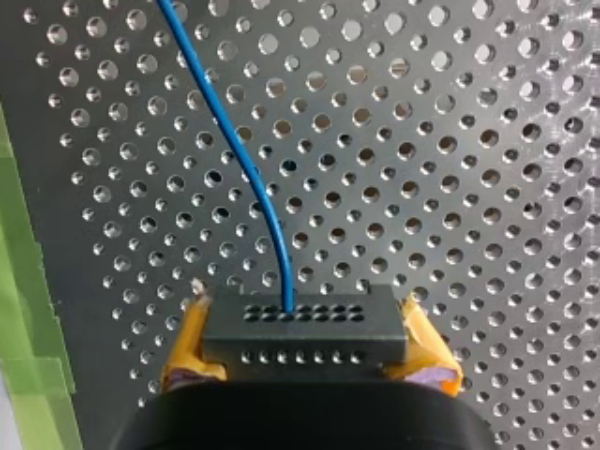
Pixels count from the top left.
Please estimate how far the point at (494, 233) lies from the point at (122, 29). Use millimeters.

approximately 213 mm

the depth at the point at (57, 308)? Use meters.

approximately 0.324 m

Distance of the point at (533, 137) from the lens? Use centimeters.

approximately 28.5 cm

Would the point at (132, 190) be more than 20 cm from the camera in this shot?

yes

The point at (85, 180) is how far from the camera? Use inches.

approximately 11.7 in

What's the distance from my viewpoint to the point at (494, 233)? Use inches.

approximately 11.8 in

